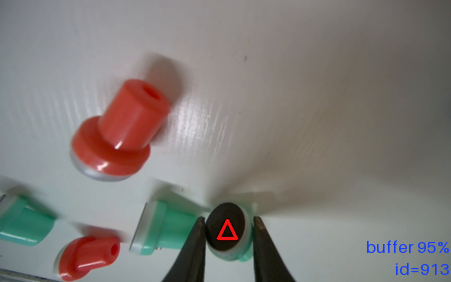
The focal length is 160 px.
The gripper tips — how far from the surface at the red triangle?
0.007 m
